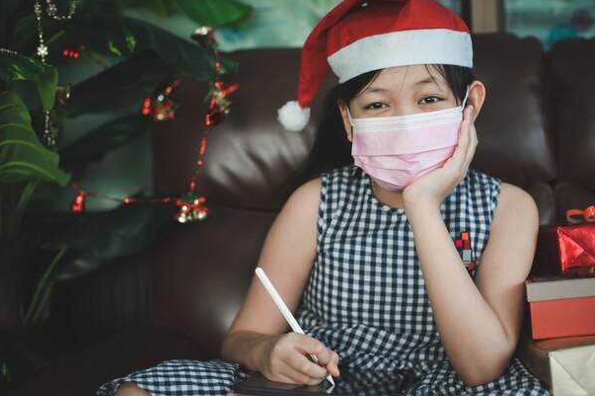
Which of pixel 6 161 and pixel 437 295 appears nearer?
pixel 437 295

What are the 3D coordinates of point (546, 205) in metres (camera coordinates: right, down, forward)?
(0.55, 0.02, 1.53)

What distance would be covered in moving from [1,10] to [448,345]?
1136mm

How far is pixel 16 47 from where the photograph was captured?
1.53m

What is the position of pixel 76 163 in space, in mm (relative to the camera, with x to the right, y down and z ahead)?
(-618, -97, 1942)

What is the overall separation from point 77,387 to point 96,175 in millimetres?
995

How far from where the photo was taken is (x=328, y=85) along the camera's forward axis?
63.3 inches

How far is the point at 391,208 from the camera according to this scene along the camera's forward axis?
4.50 feet

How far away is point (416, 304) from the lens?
4.29 feet

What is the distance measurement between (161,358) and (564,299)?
2.52ft

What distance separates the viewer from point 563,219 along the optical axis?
5.07 ft

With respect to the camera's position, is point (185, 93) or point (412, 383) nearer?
point (412, 383)

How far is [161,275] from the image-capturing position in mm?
1636

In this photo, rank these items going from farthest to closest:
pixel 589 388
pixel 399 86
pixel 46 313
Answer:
pixel 46 313 → pixel 399 86 → pixel 589 388

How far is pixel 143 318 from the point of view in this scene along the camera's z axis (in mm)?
1925

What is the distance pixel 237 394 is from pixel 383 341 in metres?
0.35

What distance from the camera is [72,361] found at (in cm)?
130

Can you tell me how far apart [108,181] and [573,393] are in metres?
1.46

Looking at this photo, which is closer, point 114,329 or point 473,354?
point 473,354

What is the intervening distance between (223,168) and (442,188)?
61 cm

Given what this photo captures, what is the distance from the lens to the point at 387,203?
1.39m

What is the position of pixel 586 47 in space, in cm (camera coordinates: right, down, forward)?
(65, -34, 156)

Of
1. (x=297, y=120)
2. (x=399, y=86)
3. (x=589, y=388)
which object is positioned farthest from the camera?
(x=297, y=120)
